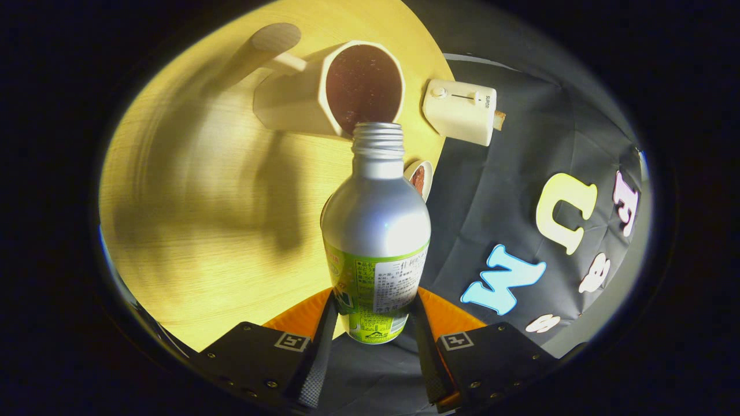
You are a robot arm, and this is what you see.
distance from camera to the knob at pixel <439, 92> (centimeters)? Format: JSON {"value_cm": 32.1}
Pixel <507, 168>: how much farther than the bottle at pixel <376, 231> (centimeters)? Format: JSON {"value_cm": 48.7}
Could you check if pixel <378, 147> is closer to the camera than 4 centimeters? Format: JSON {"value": false}
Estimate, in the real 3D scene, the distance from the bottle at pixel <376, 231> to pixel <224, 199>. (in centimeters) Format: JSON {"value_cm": 18.6}
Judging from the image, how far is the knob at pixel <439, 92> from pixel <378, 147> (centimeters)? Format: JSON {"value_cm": 39.7}
